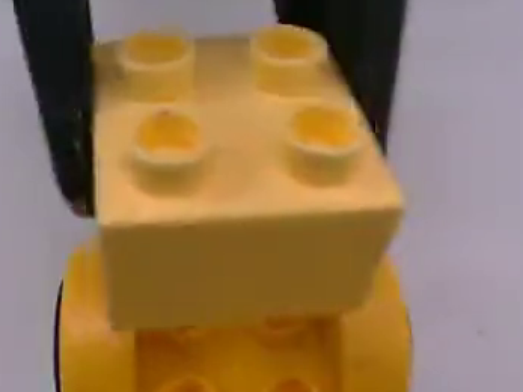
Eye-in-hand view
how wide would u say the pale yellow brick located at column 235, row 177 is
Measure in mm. 32
